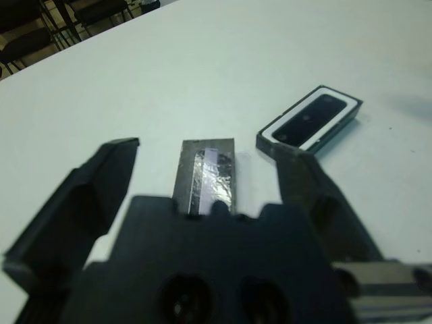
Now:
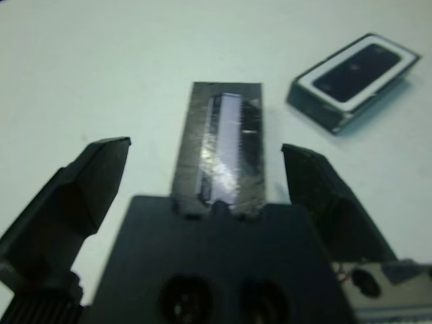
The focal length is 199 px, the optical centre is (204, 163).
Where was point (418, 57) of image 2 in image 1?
[359, 102]
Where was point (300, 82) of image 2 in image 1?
[262, 134]
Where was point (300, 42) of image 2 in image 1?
[268, 96]
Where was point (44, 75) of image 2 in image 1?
[67, 140]
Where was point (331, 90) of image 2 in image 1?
[287, 139]
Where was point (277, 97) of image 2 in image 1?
[250, 144]
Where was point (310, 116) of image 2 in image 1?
[275, 159]
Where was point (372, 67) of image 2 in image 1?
[321, 115]
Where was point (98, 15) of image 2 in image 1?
[107, 84]
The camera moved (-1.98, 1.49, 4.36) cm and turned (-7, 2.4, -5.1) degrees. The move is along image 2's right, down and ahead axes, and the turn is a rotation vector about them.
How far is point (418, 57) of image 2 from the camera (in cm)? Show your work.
In image 1: (359, 102)
Lens distortion: too large to triangulate
Depth by eye ≈ 15.5 cm
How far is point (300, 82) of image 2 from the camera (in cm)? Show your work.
In image 1: (262, 134)
Lens distortion: small
Without the rotation = (262, 134) rotated by (7, -2.4, 5.1) degrees = (258, 114)
Disparity in x = 258 - 300 = -42 px
Pixels from centre = 258 - 204 = 54 px
Depth = (focal length * move right - pixels from centre * move ahead) / disparity = (199 * (-1.98) - 54 * 4.36) / (-42) = (-394.02 - 235.44) / (-42) = -629.46 / (-42) = 15.0 cm
